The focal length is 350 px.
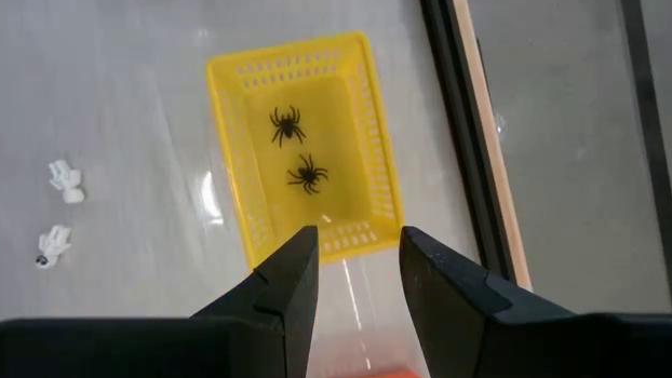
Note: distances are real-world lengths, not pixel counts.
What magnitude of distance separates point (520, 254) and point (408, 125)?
15.3cm

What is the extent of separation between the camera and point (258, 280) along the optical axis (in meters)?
0.07

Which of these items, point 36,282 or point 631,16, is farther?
point 631,16

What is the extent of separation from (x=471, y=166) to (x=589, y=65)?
1.27 m

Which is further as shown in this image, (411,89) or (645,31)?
(645,31)

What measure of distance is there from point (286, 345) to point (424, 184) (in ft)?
0.87

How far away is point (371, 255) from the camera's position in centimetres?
30.8

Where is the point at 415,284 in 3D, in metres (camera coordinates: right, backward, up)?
(0.021, -0.092, -0.025)

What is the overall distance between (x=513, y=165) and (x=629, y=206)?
481 mm

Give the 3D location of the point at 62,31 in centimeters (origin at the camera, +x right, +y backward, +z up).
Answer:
(-21.5, -27.2, 12.4)

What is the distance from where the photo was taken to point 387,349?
1.028 feet

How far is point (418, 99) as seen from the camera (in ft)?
1.00

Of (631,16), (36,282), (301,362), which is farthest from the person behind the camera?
(631,16)

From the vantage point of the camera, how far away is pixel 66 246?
10.86 inches

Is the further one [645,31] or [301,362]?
[645,31]

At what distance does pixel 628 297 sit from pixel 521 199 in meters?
0.57

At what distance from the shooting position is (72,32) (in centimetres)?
27.3

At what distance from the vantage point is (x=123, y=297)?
0.937ft

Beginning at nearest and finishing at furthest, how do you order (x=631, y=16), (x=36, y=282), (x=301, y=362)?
(x=301, y=362) → (x=36, y=282) → (x=631, y=16)

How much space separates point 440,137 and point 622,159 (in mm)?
1334

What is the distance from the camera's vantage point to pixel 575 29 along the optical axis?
120.8 centimetres

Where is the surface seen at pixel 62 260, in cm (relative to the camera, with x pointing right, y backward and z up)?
(-22.0, -27.9, -5.8)

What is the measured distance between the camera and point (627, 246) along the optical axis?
4.170ft
